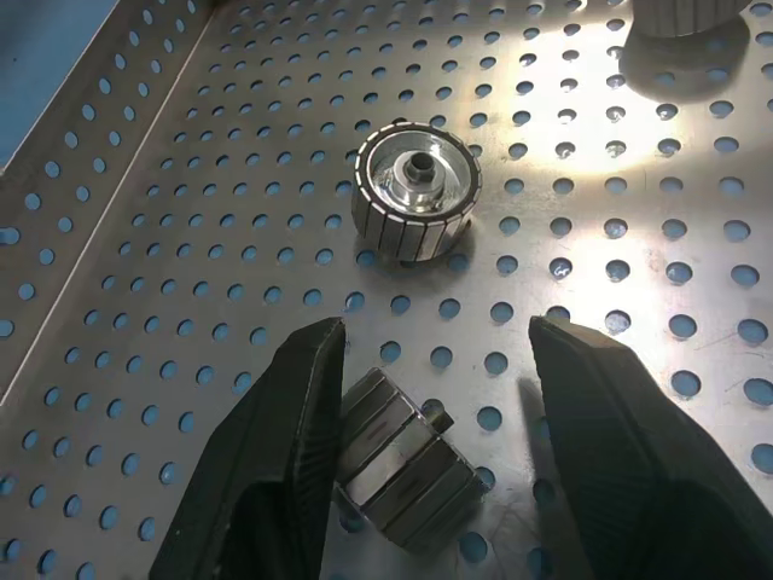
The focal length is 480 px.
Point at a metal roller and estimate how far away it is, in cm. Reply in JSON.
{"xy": [417, 174], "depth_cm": 12.1}
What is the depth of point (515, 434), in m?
0.111
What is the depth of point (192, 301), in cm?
15.3
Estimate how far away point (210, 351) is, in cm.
14.2
